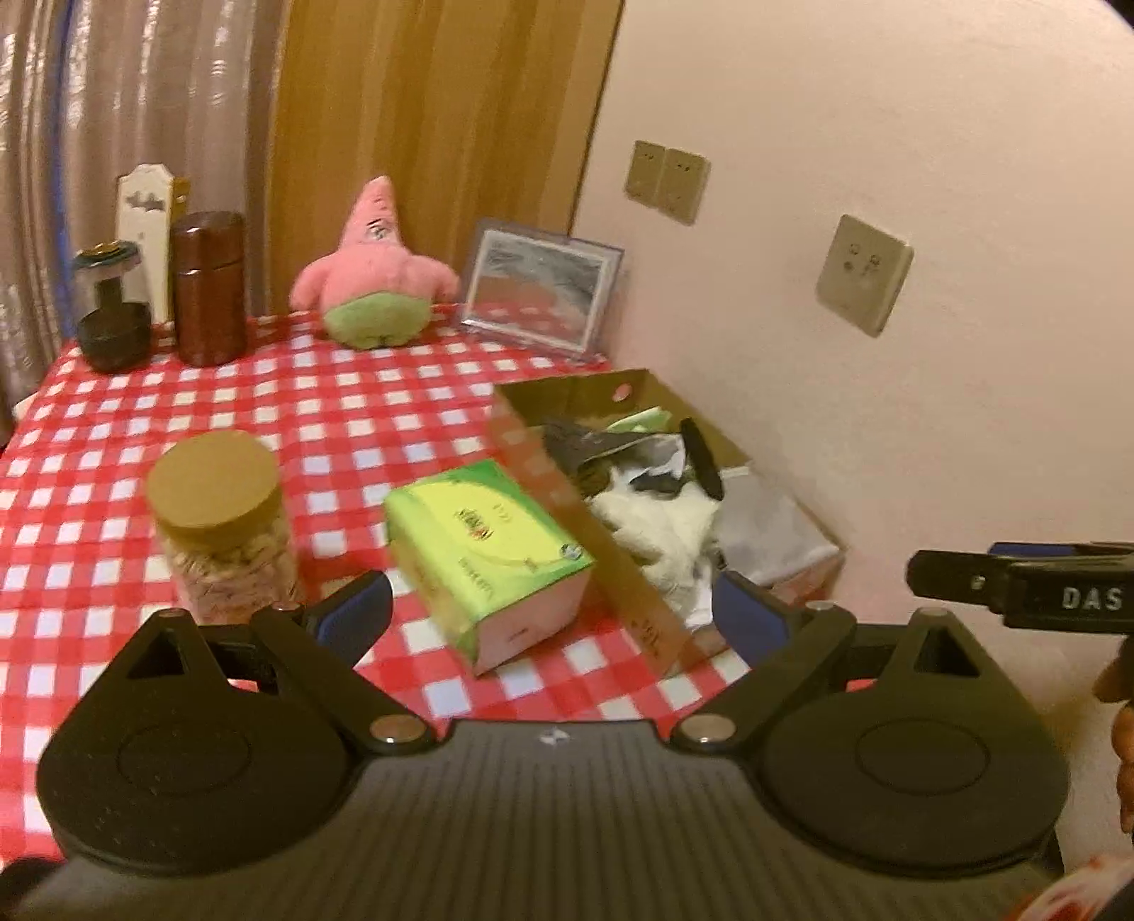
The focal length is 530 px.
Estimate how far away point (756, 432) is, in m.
0.56
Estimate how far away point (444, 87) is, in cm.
64.0
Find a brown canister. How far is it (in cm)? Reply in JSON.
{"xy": [206, 241], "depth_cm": 51.6}
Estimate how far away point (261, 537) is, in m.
0.28
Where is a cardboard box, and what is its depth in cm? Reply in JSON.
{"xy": [497, 574], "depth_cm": 32.9}
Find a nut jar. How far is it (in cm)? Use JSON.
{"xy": [214, 496], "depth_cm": 26.6}
